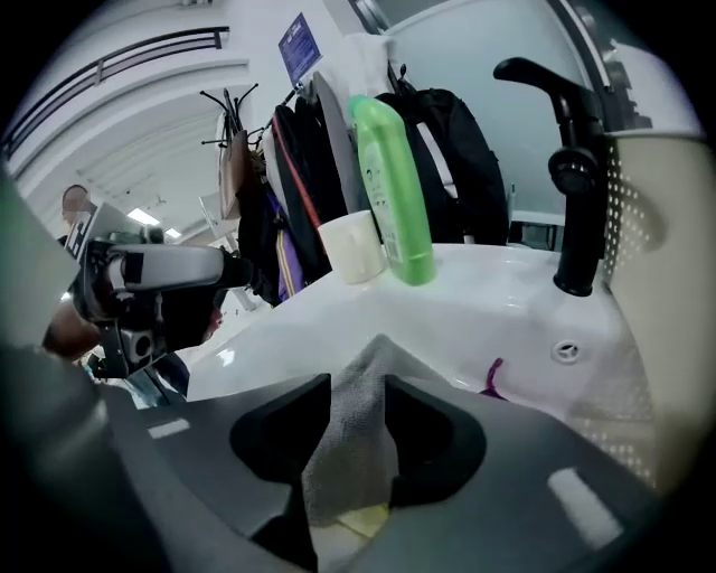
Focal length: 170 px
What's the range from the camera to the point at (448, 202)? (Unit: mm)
Roughly 317 millimetres.
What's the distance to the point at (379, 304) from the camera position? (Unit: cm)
Maybe 21.2 centimetres.
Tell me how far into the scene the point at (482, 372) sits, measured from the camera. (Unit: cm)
About 15.5 centimetres from the camera.
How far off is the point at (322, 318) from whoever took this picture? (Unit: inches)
The depth is 8.7 inches.
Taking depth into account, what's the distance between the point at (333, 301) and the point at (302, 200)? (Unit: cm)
They're about 50.2 centimetres apart.
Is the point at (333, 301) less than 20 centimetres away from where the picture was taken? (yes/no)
No.
